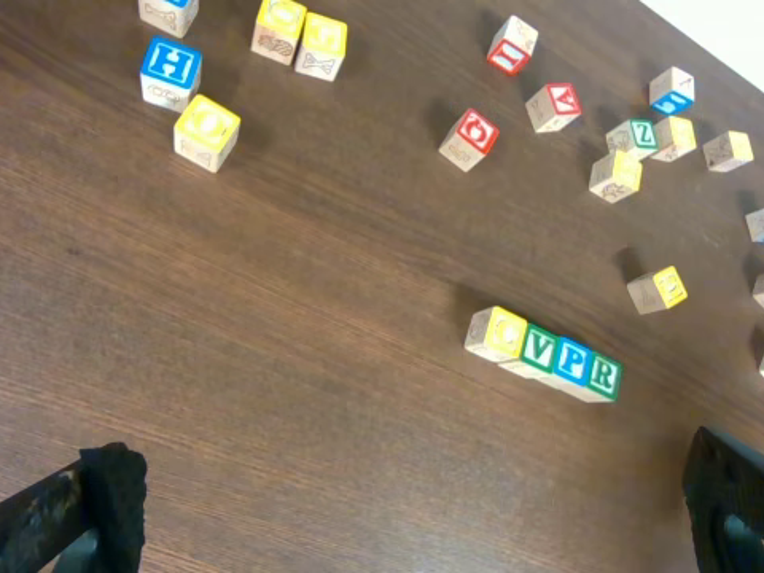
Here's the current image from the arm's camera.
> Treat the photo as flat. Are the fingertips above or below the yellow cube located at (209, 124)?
below
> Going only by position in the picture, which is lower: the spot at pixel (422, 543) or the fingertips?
the spot at pixel (422, 543)
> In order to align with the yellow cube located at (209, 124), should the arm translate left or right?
left
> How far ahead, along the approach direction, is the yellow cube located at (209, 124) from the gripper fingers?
26 cm
